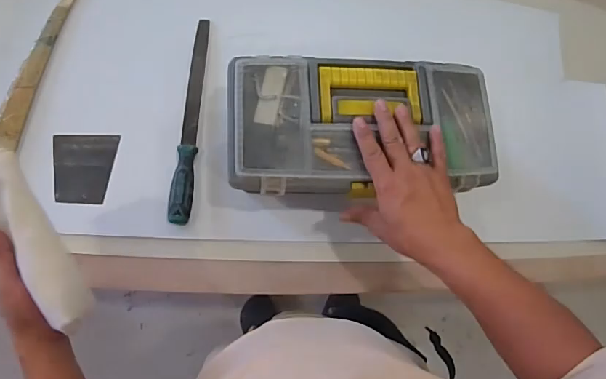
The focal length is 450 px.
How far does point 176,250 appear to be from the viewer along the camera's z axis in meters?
0.566

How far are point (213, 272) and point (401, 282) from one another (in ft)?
0.844

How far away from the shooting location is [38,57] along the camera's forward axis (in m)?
0.579

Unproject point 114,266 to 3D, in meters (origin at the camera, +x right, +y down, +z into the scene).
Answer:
(-0.252, 0.103, 0.557)

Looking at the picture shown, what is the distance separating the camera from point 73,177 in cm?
56.6

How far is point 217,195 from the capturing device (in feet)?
1.922

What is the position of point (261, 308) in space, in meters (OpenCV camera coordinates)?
(-0.125, 0.362, 1.325)

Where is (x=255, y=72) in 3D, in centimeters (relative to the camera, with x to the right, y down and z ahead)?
(-5.3, -13.2, 49.3)

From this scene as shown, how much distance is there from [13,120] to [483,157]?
649mm

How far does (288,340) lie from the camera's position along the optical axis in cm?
38.8

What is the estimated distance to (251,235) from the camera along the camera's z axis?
57.9cm

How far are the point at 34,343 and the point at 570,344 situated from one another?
50.9 cm

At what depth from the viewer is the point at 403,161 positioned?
1.514 ft

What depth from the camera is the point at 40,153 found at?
56.9 cm

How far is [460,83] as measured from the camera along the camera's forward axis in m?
0.520
